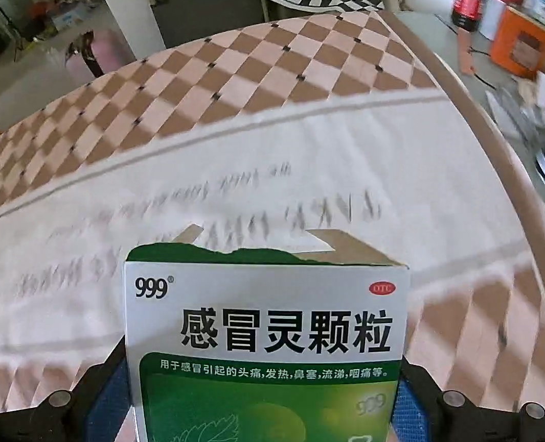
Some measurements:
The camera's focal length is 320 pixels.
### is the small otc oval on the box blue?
no, it's red

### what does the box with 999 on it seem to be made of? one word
cardboard

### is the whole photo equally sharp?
no, the print on the box is sharp but the far background is blurry.

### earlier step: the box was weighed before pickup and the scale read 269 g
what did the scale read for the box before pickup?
269 g

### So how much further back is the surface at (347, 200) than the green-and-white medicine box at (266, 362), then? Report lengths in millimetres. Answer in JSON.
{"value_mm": 244}

